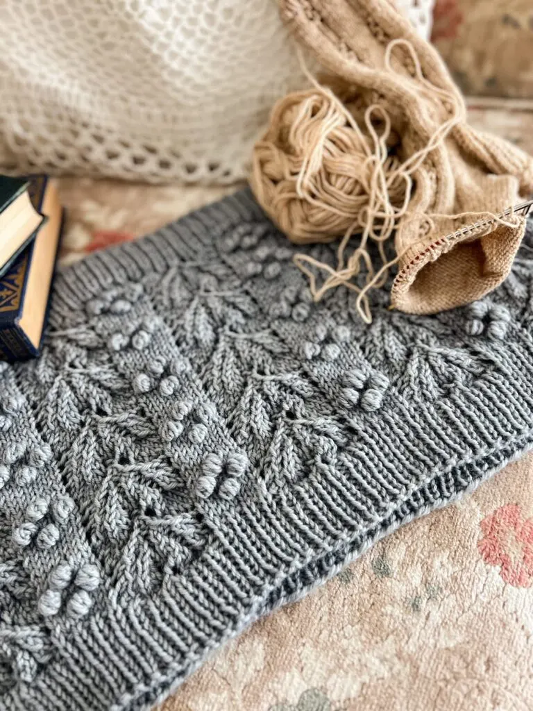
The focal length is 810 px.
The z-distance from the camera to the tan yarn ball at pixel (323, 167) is fifty-one centimetres.
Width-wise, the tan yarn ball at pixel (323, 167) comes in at nine centimetres.
